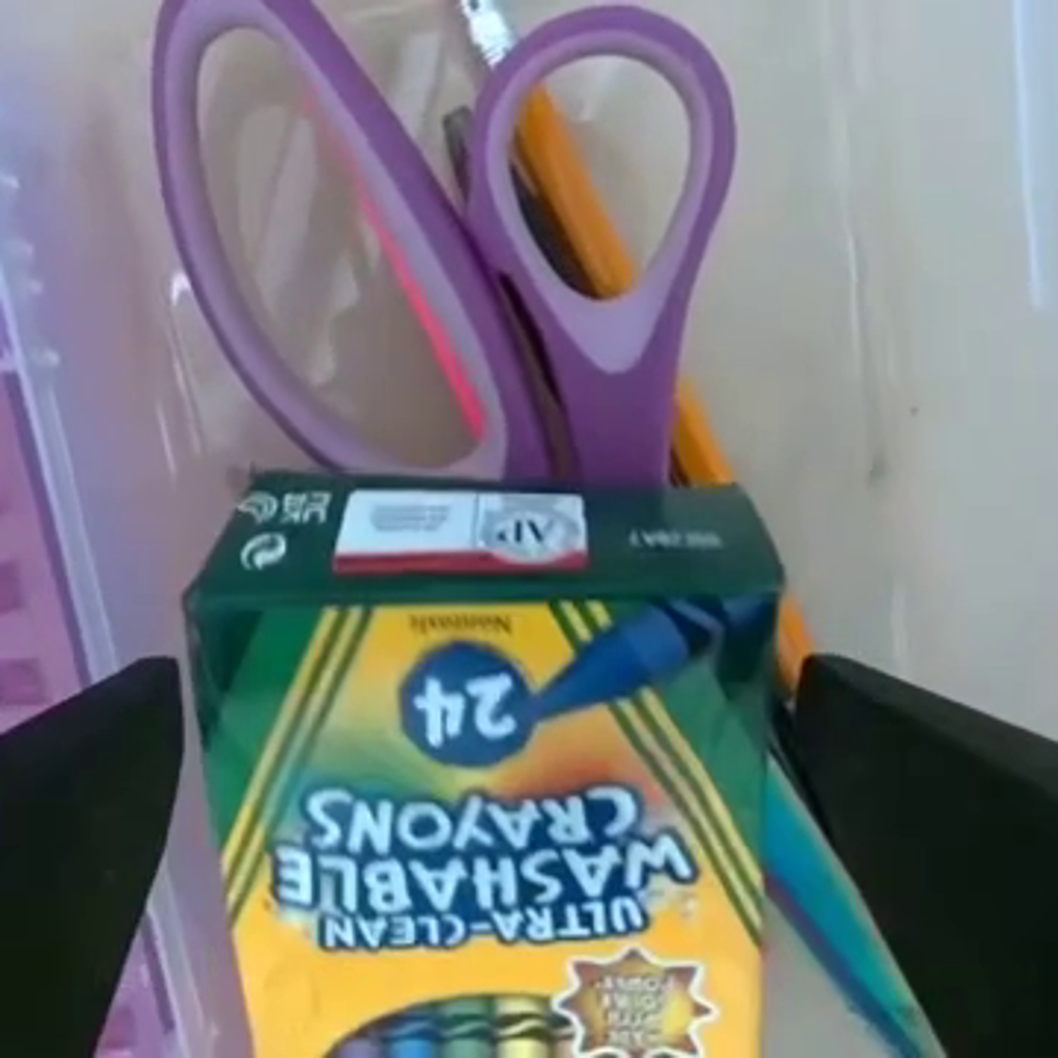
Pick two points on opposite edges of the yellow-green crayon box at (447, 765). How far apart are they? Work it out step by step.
Physical size ≈ 6.6 cm
Edges: (207, 765), (765, 765)
Apparent size = 765 − 207 = 558 px
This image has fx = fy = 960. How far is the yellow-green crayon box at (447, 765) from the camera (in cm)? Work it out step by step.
Distance = focal length × physical size ÷ apparent size = 960 × 6.6 ÷ 558 = 11.4 cm
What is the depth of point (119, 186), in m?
0.150
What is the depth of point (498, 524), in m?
0.115
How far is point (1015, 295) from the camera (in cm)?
14.7
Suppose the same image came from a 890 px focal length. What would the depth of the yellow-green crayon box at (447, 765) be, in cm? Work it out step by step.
Distance = focal length × physical size ÷ apparent size = 890 × 6.6 ÷ 558 = 10.5 cm
